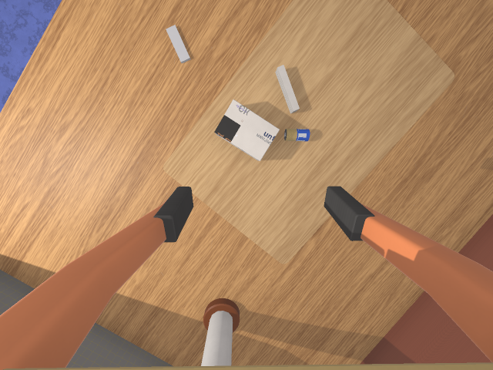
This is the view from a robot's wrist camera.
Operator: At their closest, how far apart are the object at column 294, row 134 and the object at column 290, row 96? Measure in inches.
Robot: 1.3 in.
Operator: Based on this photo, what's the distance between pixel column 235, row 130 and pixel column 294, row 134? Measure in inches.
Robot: 5.1 in.
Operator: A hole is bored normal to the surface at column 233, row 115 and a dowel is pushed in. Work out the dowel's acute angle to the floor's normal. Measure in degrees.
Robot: 0°.
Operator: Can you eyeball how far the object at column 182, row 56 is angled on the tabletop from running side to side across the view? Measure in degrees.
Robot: 66°.
